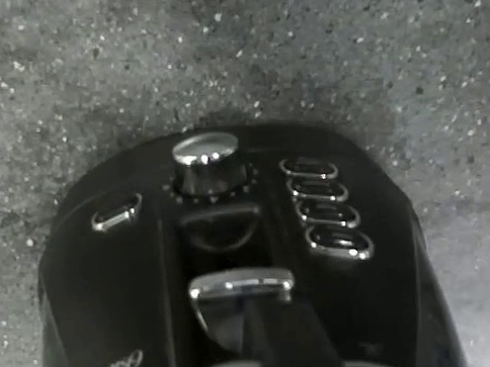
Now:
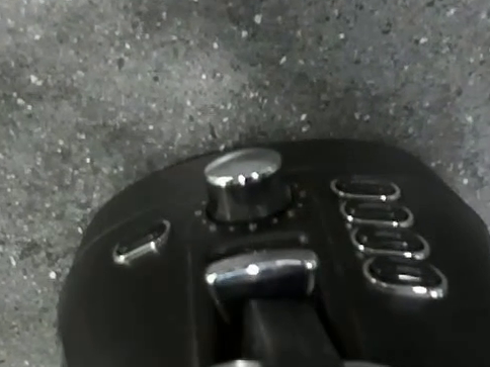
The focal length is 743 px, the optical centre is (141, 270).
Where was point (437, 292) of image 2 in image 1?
[365, 254]
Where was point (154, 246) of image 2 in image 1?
[128, 215]
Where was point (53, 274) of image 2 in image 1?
[30, 242]
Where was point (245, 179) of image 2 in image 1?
[207, 159]
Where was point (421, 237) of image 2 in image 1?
[353, 208]
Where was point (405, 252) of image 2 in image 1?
[340, 221]
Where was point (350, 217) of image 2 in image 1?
[296, 192]
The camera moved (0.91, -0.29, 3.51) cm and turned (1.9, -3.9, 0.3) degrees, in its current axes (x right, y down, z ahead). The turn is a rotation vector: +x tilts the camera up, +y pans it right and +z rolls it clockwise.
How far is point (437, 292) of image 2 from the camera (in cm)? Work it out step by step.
Match in image 1: (365, 254)
Lens distortion: small
Corrected for the turn = (365, 254) rotated by (-1.9, 3.9, -0.3) degrees = (421, 277)
Disparity in x = 421 − 437 = -16 px
Pixels from centre = 421 − 141 = 280 px
Depth = (focal length × move right − pixels from centre × move ahead) ÷ disparity = (743 × 0.91 − 280 × 3.51) ÷ (-16) = (676.13 − 982.8) ÷ (-16) = -306.67 ÷ (-16) = 19.2 cm
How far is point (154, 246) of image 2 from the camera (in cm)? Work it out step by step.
Match in image 1: (128, 215)
Lens distortion: small
Corrected for the turn = (128, 215) rotated by (-1.9, 3.9, -0.3) degrees = (178, 240)
Disparity in x = 178 − 154 = 24 px
Pixels from centre = 178 − 141 = 37 px
Depth = (focal length × move right − pixels from centre × move ahead) ÷ disparity = (743 × 0.91 − 37 × 3.51) ÷ 24 = (676.13 − 129.87) ÷ 24 = 546.26 ÷ 24 = 22.8 cm
